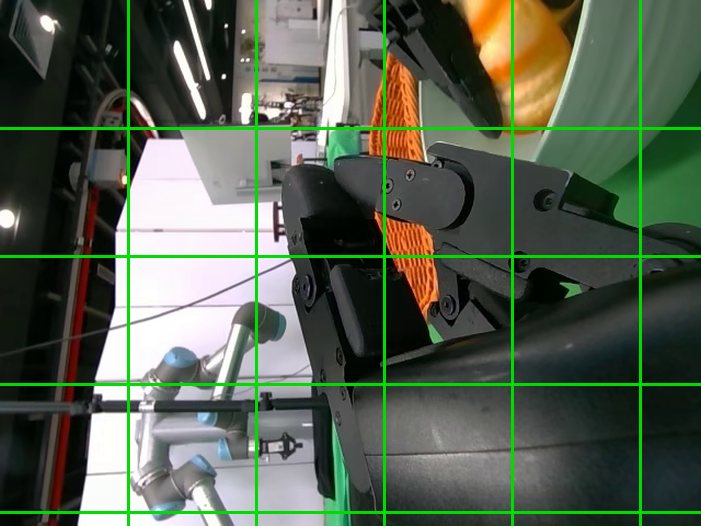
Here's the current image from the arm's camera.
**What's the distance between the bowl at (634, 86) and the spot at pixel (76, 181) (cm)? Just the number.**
518

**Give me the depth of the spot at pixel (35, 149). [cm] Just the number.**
375

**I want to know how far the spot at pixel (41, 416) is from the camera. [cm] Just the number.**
400

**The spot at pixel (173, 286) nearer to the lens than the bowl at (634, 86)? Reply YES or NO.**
NO

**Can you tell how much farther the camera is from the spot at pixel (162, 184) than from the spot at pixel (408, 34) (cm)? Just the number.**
216

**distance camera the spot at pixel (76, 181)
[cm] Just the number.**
440

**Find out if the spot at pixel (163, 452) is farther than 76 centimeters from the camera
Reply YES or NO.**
YES

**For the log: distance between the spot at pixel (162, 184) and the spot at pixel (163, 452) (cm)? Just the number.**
144

